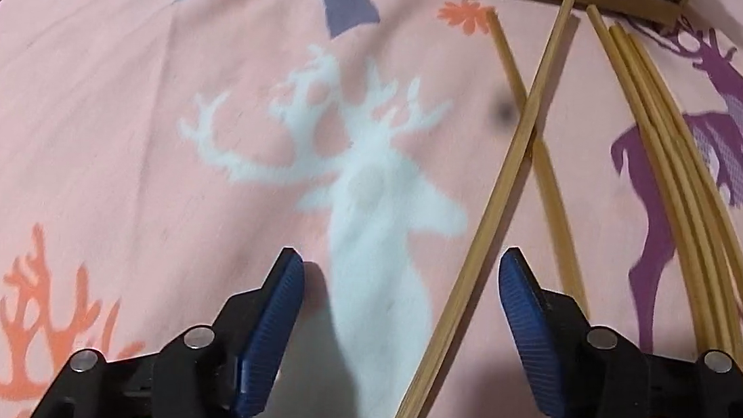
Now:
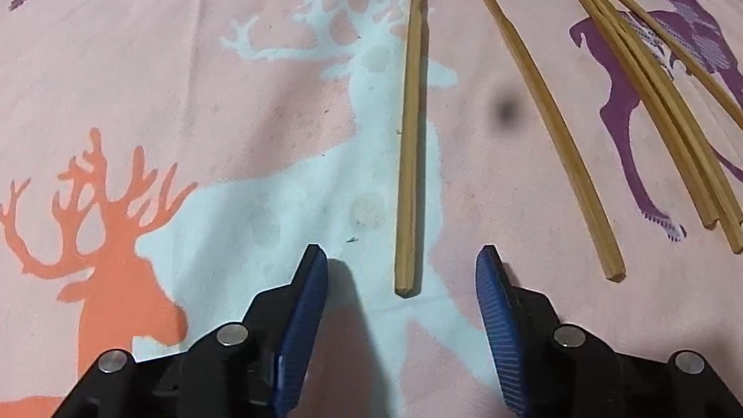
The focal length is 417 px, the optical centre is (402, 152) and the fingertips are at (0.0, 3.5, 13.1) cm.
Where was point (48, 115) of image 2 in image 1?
out of view
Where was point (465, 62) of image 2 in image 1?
[480, 196]
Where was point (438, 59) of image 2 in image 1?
[447, 189]
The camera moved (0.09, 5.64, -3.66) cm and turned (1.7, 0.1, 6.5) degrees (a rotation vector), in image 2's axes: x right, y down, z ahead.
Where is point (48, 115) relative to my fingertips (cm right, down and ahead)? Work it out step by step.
Match in image 1: out of view, so can't triangulate
Estimated depth: about 14.9 cm
Right of the camera: about -17.4 cm
Down from the camera: about -1.8 cm
From the fingertips = (right, down, depth) - fingertips = (-17.4, -1.8, 14.9) - (0.0, 3.5, 13.1) = (-17.4, -5.3, 1.8) cm
Between the fingers? no
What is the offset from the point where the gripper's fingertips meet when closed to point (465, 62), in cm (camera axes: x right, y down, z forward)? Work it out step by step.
Match in image 1: (480, 196)
Lens distortion: small
Without the rotation = (480, 196) rotated by (-1.7, -0.1, -6.5) degrees = (485, 199)
Parallax in y = 199 - 62 = 137 px
Pixels from centre = 199 - 152 = 47 px
Depth = (focal length * move down - pixels from centre * move ahead) / parallax = (417 * 5.64 - 47 * (-3.66)) / 137 = (2351.88 - (-172.02)) / 137 = 2523.9 / 137 = 18.4 cm
Right of the camera = (x - centre x) * depth / focal length = (465 - 402) * 18.4 / 417 = 2.8 cm
Down from the camera = (y - centre y) * depth / focal length = (62 - 152) * 18.4 / 417 = -4.0 cm
From the fingertips = (right, down, depth) - fingertips = (2.8, -4.0, 18.4) - (0.0, 3.5, 13.1) = (2.8, -7.5, 5.3) cm
Between the fingers? no
